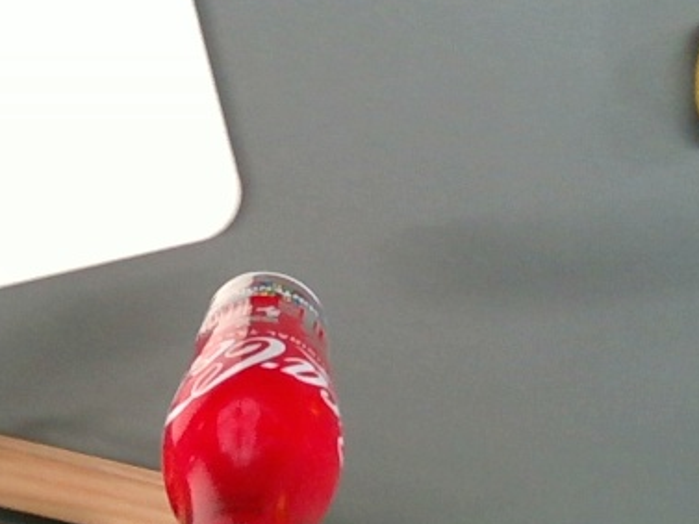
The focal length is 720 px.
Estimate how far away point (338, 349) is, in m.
0.527
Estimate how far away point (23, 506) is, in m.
0.485
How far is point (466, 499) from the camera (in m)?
0.585
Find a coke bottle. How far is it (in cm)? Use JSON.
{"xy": [253, 436], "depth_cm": 18.1}
